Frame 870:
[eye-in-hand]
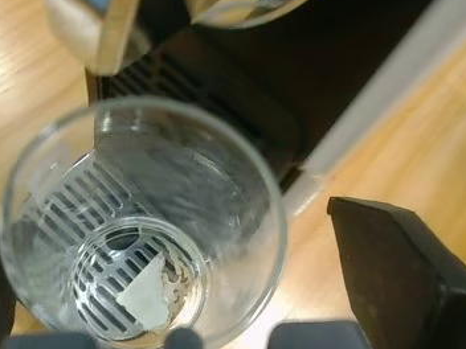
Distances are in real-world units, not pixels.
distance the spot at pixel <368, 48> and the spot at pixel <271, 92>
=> Roughly 2.4 centimeters in a straight line.
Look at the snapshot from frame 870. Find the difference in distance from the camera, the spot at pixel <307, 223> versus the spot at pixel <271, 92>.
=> Roughly 13.8 centimeters farther from the camera.
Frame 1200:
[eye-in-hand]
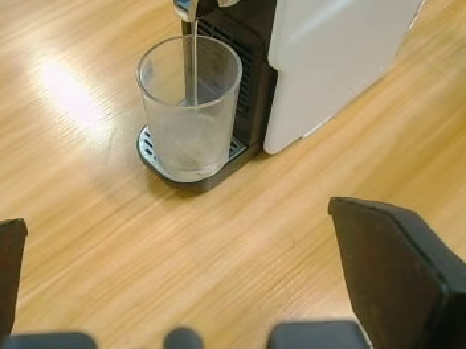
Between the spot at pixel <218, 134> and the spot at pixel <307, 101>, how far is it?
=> My estimate is 9.3 centimeters.
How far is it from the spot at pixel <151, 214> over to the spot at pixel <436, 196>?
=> Estimated: 24.7 centimeters.
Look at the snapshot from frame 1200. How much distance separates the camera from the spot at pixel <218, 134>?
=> The depth is 30.8 centimeters.
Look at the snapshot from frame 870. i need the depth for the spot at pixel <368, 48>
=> About 8.0 centimeters.
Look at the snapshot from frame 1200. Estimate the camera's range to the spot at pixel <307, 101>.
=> That's 35.9 centimeters.
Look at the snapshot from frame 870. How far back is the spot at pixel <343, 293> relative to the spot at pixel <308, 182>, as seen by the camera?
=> 8.6 centimeters.
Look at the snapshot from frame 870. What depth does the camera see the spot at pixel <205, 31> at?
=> It's 9.7 centimeters away.
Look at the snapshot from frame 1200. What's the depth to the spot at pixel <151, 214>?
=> It's roughly 33.9 centimeters from the lens.
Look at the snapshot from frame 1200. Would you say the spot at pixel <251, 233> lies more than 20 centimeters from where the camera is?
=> Yes
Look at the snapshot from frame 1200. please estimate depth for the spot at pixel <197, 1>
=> The camera is 25.6 centimeters from the spot at pixel <197, 1>.
